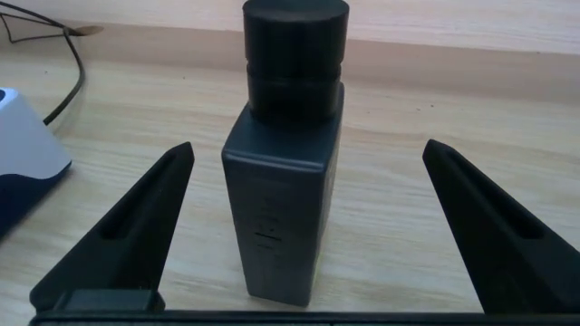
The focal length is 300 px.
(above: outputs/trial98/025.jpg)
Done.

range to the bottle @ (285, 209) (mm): 100
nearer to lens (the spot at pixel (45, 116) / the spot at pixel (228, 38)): spot at pixel (45, 116)
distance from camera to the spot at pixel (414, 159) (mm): 236
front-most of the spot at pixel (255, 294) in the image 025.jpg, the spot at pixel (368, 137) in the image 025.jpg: spot at pixel (255, 294) in the image 025.jpg
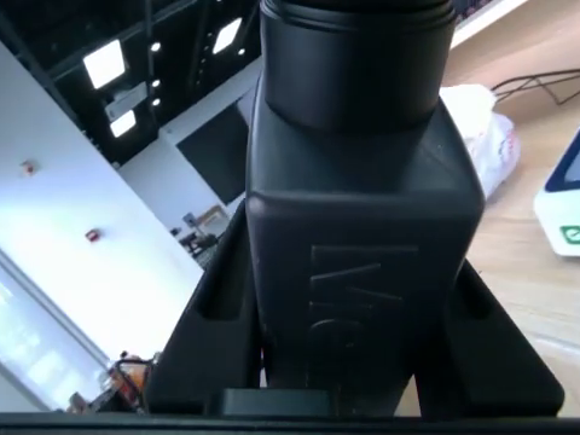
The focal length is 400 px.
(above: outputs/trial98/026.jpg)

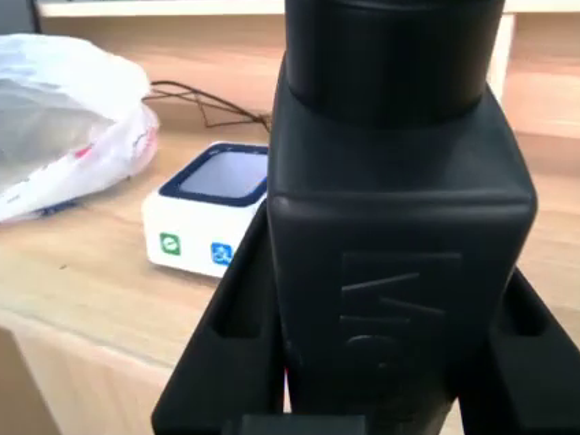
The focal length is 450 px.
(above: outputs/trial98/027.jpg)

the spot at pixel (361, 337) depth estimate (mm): 74
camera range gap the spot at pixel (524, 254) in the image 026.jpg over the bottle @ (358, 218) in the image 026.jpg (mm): 302
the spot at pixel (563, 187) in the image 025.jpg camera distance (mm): 216
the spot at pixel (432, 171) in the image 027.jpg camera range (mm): 59
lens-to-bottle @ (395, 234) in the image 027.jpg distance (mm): 59
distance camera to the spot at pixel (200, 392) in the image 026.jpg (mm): 66
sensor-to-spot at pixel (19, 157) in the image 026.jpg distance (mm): 3822
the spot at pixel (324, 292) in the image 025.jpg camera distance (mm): 162
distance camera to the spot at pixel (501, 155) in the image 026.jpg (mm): 463
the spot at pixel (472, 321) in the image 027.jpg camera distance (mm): 70
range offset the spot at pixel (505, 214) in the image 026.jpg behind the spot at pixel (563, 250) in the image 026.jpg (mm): 126
